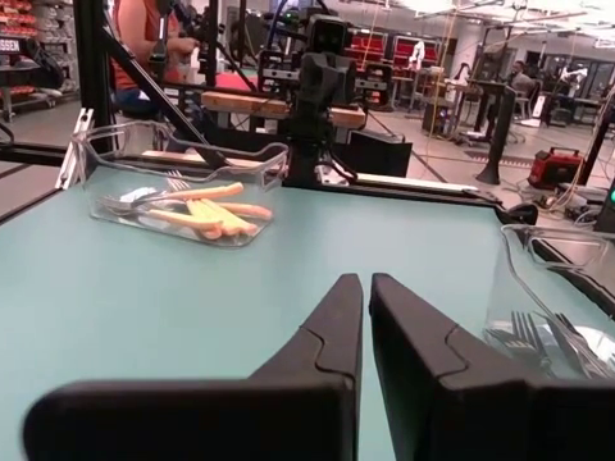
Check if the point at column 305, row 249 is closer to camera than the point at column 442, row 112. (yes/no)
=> yes
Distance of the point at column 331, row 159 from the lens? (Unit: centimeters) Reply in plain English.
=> Roughly 80.9 cm from the viewpoint.
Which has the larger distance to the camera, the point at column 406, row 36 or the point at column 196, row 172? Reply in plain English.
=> I'd go with the point at column 406, row 36.
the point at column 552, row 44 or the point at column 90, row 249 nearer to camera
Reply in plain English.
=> The point at column 90, row 249, I think.
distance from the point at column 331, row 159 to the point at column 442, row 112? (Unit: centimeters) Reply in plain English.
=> Close to 415.7 cm.
